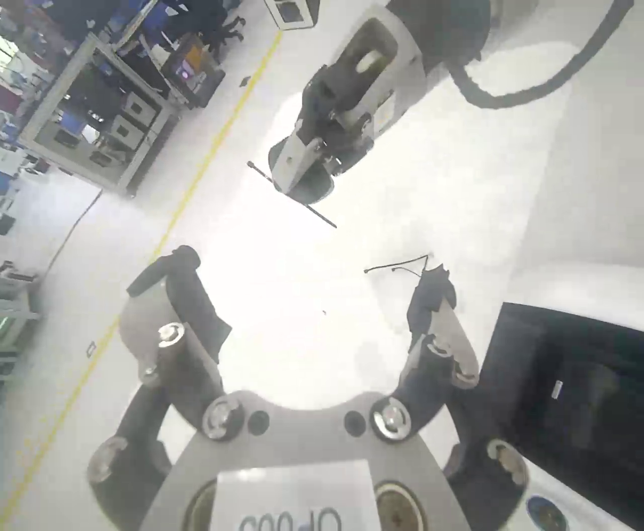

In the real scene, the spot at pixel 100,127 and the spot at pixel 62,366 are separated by 246.8 centimetres, point to point.
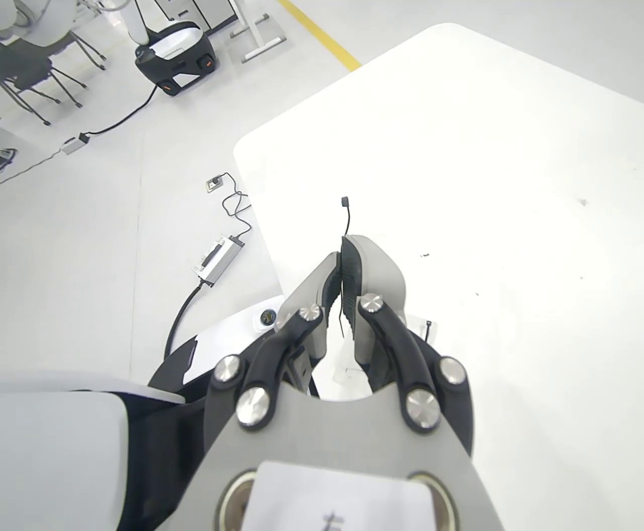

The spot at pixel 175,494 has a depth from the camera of 44.1 centimetres.
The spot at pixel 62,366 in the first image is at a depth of 214.9 centimetres.
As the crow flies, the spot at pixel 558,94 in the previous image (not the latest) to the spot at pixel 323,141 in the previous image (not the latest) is 40.3 centimetres.
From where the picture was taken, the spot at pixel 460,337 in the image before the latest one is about 8.7 centimetres away.
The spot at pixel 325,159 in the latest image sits 43.9 centimetres from the camera.
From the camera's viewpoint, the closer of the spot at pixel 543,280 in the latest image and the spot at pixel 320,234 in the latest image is the spot at pixel 543,280 in the latest image.
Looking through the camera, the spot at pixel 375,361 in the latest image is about 8.4 centimetres away.
